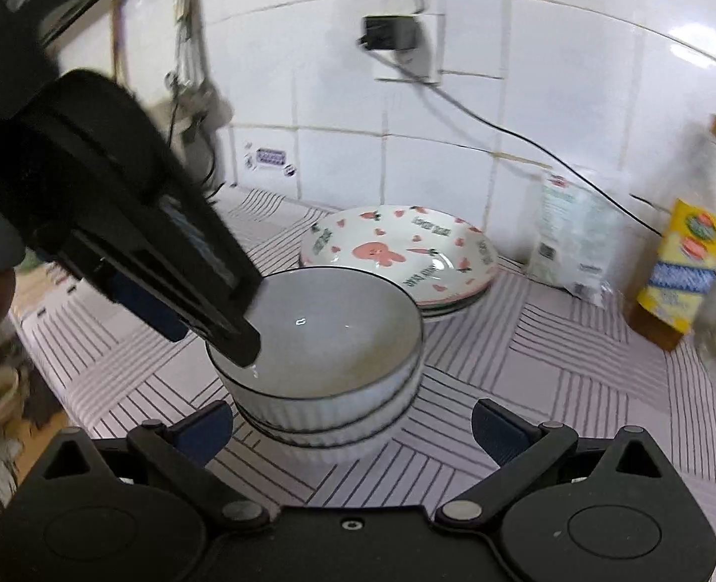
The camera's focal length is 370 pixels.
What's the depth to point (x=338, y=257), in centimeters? 39.8 cm
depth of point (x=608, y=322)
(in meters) 0.332 m
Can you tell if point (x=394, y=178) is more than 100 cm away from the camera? No
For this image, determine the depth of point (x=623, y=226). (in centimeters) 33.9 cm
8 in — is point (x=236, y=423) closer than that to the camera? No
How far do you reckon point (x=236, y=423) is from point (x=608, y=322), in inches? 14.6 in
